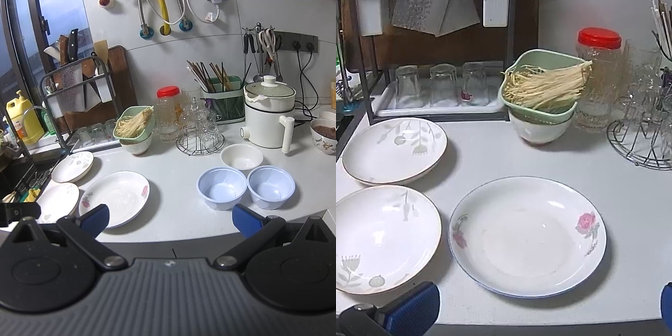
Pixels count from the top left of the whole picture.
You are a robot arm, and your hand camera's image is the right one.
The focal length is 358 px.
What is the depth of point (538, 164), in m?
0.606
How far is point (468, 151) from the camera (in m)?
0.612
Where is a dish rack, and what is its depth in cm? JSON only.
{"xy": [438, 47], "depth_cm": 64.8}
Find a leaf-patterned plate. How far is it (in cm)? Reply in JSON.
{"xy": [377, 239], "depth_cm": 45.0}
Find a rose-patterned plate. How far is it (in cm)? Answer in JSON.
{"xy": [528, 234], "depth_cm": 48.4}
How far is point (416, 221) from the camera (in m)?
0.471
